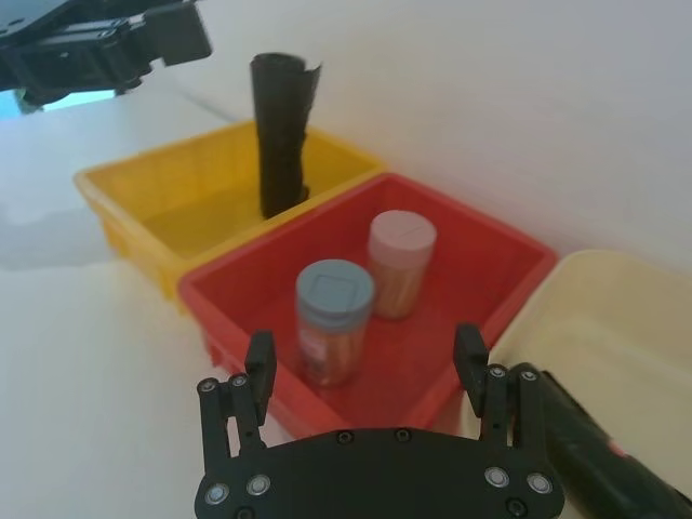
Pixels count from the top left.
1. How much greater is the camera distance to the spot at pixel (x=359, y=89) than to the spot at pixel (x=591, y=394)?
5.1in
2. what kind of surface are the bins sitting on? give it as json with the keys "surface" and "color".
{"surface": "flat tabletop", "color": "white"}
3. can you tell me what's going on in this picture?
a black gripper is held over a row of coloured bins, with two small lidded containers in one and a dark rolled-up object standing in another.
4. Are the camera and the spot at pixel (x=522, y=501) less than 2in apart? Write 1 for yes and 0 for no.
0
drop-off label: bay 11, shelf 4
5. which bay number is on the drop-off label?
bay 11
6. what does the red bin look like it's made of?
smooth plastic
7. Tell me how far into the scene the spot at pixel (x=372, y=486) sits, measured from the camera.
4.0in
8. Find the depth of the spot at pixel (x=281, y=136).
15.2in
